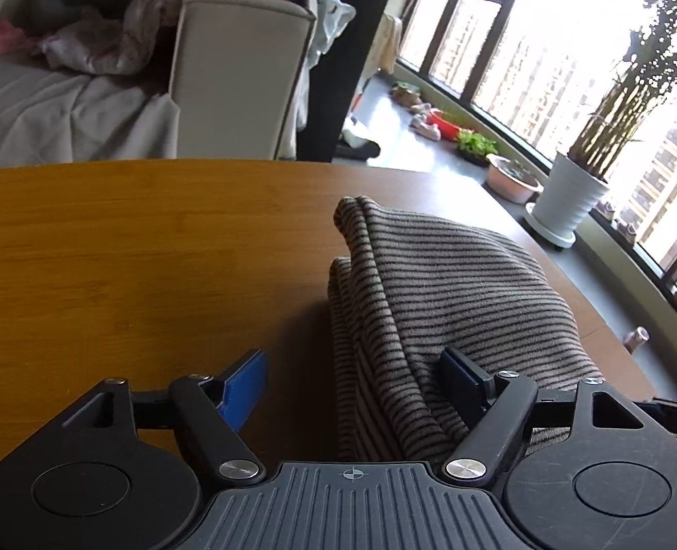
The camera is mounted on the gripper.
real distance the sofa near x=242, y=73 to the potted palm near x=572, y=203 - 1.590 meters
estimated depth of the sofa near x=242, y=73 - 0.617 meters
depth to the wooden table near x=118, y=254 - 0.223 meters
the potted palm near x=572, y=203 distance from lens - 1.562 meters
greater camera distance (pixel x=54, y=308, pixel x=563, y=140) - Pixel x=563, y=140
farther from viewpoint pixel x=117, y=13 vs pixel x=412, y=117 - Pixel x=412, y=117
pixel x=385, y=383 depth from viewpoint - 0.133 meters
